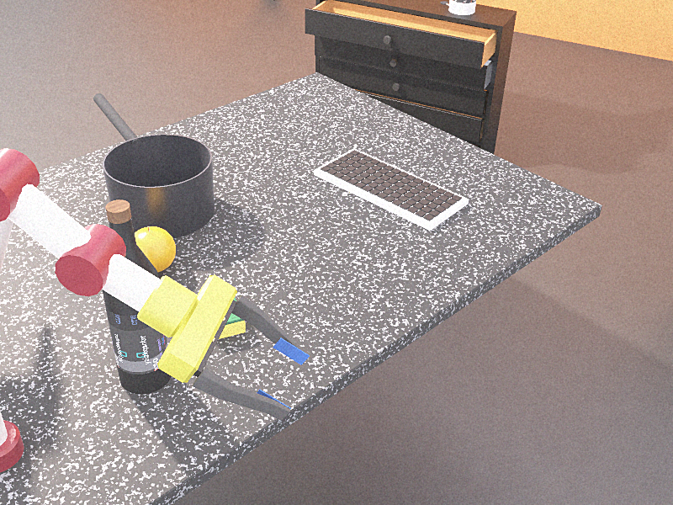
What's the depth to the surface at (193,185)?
143 cm
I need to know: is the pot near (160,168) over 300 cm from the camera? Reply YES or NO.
NO
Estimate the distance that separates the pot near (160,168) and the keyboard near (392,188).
47 cm
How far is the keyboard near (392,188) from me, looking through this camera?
160 cm
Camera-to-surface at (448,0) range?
279 cm
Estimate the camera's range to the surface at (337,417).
195 cm
